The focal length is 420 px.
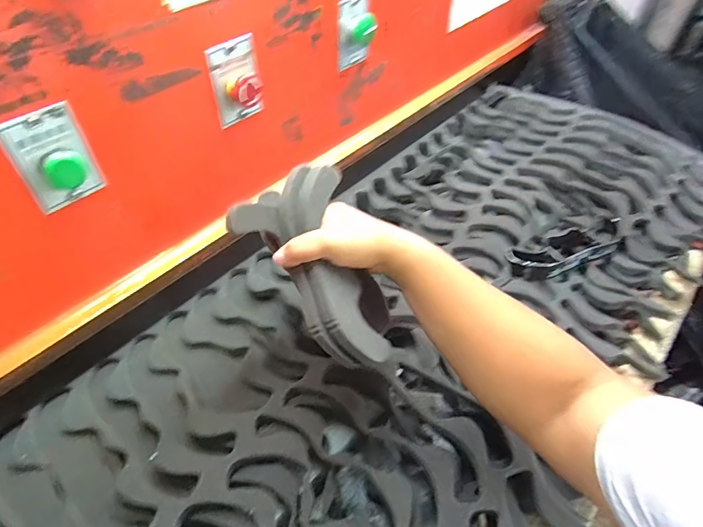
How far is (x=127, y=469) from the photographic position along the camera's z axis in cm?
41.9

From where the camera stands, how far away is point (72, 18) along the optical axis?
12.84 inches

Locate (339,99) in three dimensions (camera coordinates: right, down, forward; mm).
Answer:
(-20, -249, 642)

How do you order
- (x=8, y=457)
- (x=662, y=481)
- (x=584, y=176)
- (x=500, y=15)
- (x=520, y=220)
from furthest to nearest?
(x=500, y=15)
(x=584, y=176)
(x=520, y=220)
(x=8, y=457)
(x=662, y=481)

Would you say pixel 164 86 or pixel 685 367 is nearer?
pixel 164 86

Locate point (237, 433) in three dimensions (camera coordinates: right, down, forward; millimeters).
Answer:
(-124, 182, 445)

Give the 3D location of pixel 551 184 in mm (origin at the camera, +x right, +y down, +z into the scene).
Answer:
(356, -143, 794)

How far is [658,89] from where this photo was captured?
0.979 m

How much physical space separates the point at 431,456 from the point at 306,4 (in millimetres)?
533

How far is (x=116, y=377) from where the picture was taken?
0.484 metres

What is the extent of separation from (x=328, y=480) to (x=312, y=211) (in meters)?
0.281

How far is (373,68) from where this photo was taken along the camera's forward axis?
26.21 inches

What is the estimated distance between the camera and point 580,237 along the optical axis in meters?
0.696

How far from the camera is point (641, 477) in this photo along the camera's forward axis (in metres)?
0.264

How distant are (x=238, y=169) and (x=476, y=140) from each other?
584 mm

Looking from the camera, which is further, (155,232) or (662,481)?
(155,232)

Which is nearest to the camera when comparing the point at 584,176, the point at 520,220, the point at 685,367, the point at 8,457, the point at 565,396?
the point at 565,396

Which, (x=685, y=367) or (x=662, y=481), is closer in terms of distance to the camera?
(x=662, y=481)

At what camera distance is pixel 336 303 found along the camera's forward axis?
0.388 m

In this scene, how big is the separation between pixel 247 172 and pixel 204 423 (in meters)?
0.319

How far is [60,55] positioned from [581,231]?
0.705 meters

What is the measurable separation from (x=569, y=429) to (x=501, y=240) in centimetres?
36.7

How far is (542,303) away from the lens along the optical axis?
23.50 inches
